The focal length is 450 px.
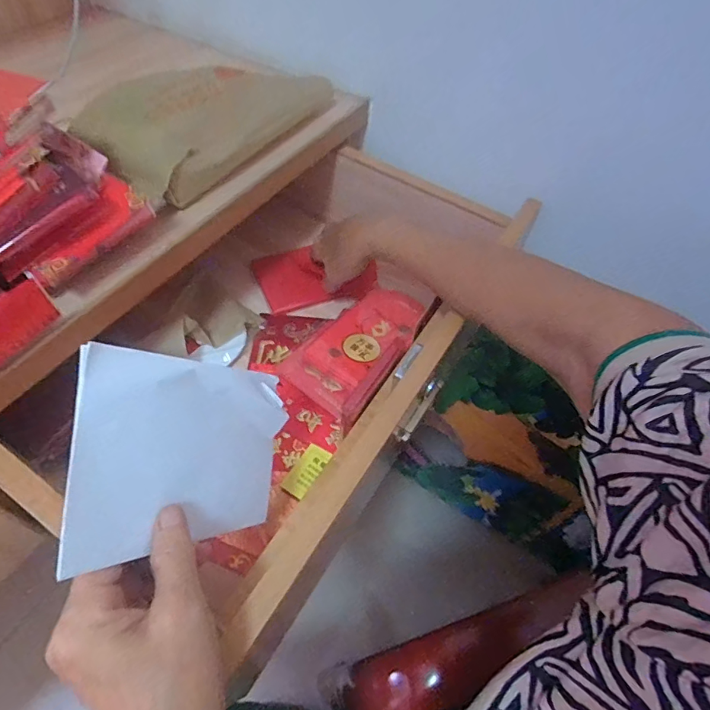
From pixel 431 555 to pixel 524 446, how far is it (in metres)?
0.510

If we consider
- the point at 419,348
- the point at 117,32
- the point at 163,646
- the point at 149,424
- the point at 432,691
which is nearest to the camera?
the point at 163,646

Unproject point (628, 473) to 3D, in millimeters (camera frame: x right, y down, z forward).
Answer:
(149, 65, 248)

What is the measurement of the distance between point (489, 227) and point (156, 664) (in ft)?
1.474

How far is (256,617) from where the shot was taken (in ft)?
0.833

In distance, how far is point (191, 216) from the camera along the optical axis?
388 mm

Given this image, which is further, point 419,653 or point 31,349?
point 419,653

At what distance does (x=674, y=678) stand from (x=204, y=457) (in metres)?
0.248

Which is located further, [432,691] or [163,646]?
[432,691]

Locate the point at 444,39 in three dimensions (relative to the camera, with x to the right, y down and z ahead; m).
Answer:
(0.095, -0.335, 0.483)

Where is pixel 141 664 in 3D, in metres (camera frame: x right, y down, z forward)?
(-0.091, 0.132, 0.195)

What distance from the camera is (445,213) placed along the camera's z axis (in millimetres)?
499

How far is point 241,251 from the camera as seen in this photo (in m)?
0.582

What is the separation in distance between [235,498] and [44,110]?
0.288 metres

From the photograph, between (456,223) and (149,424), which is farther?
(456,223)

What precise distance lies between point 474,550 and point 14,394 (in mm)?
1058

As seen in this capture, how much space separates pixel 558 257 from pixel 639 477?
0.380 metres

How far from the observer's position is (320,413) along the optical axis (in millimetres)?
454

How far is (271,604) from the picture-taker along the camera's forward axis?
25.9 centimetres

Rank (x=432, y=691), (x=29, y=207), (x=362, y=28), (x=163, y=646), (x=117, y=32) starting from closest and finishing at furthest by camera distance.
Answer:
(x=163, y=646) → (x=29, y=207) → (x=432, y=691) → (x=362, y=28) → (x=117, y=32)

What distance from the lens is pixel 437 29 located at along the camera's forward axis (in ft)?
1.576

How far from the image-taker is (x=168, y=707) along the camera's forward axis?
0.625 ft

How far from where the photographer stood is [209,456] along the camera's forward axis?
0.923ft
